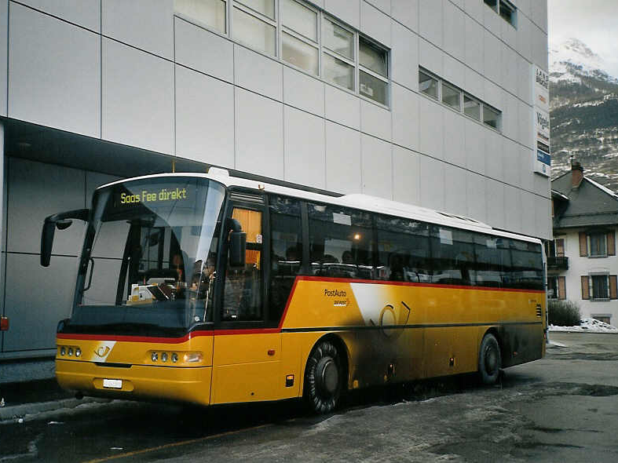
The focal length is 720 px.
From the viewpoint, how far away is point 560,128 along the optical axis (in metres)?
30.1

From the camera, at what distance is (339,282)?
10.4 m

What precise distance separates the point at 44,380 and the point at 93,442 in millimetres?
5897

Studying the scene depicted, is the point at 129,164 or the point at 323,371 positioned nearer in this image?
the point at 323,371

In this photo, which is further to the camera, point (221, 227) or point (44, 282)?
point (44, 282)

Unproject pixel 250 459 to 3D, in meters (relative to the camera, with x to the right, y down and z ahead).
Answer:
(-0.57, 2.22, 6.98)

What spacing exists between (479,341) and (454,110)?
11.7 meters

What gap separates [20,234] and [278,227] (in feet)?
21.0

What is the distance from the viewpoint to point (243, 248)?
8.32 meters

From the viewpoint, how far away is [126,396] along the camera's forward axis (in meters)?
8.22

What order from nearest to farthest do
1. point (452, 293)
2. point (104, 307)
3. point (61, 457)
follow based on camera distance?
point (61, 457) < point (104, 307) < point (452, 293)

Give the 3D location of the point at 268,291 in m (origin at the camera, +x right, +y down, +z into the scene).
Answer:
(-0.51, 0.76, 9.07)

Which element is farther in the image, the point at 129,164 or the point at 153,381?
the point at 129,164

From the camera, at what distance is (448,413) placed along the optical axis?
33.0ft

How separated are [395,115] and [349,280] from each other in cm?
1107

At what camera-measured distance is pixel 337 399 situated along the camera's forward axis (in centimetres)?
1020

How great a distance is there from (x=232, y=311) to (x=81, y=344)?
6.15ft

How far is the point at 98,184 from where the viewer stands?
585 inches

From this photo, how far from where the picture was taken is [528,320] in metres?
16.5

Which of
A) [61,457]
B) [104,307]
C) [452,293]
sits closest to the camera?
[61,457]

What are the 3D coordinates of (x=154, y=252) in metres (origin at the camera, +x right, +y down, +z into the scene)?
(-1.83, 0.25, 8.46)

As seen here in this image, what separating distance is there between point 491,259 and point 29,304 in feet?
30.2

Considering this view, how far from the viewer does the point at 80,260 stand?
901 centimetres
